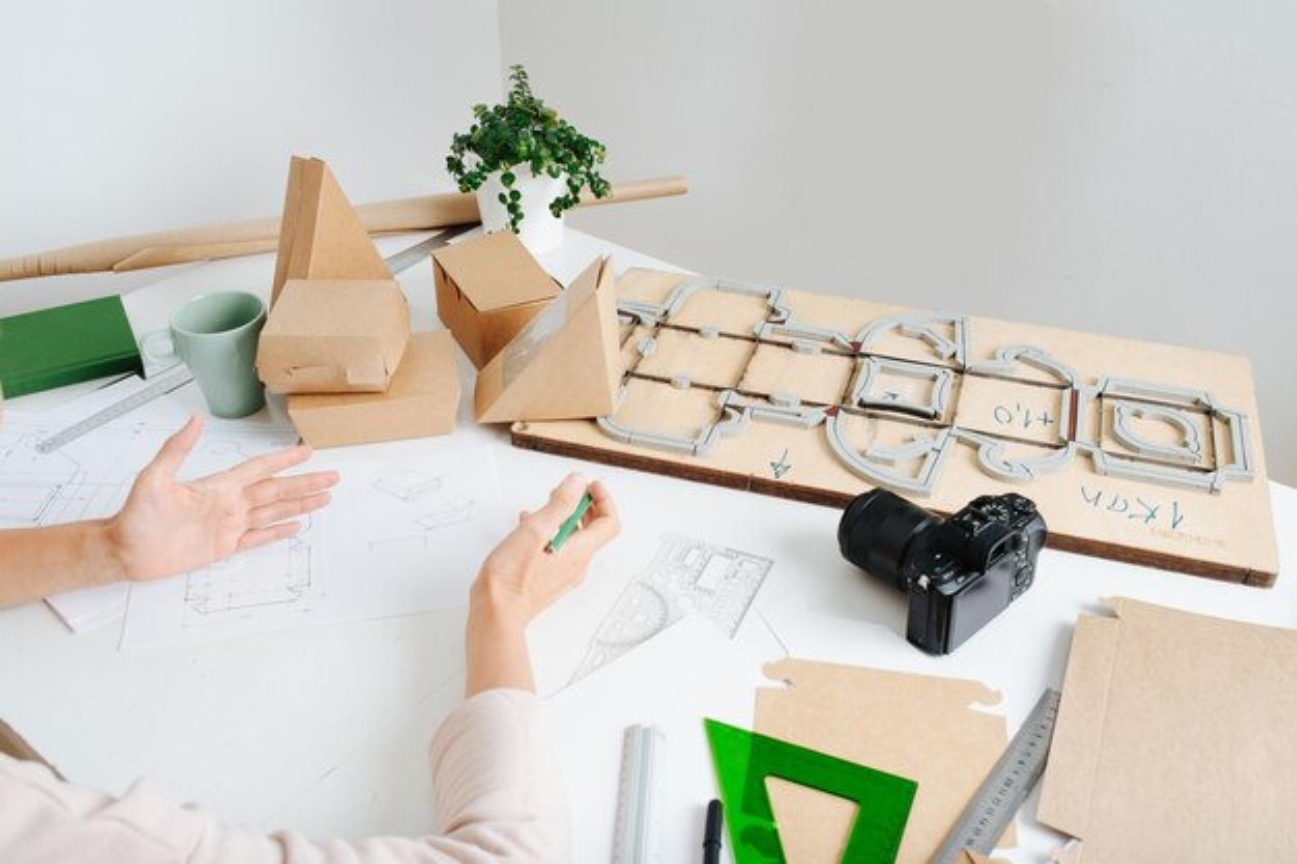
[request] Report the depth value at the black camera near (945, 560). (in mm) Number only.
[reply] 1104
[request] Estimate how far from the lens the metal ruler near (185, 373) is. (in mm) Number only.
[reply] 1425
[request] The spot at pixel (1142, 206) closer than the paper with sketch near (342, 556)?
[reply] No
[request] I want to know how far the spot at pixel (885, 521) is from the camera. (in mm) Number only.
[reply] 1142
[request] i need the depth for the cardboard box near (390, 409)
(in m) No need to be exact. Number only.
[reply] 1.30
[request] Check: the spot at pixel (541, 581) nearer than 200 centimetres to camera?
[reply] Yes
